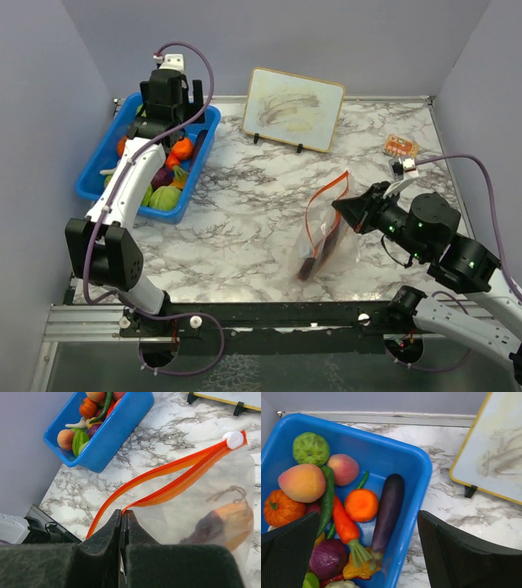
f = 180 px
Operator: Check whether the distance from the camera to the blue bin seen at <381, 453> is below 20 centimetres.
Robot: no
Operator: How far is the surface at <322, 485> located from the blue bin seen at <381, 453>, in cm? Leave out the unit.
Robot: 12.8
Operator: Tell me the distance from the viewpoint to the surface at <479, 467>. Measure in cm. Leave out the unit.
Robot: 38.4
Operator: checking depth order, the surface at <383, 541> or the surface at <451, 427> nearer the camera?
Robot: surface at <383, 541>
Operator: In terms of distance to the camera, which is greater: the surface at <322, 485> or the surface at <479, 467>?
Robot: surface at <479, 467>
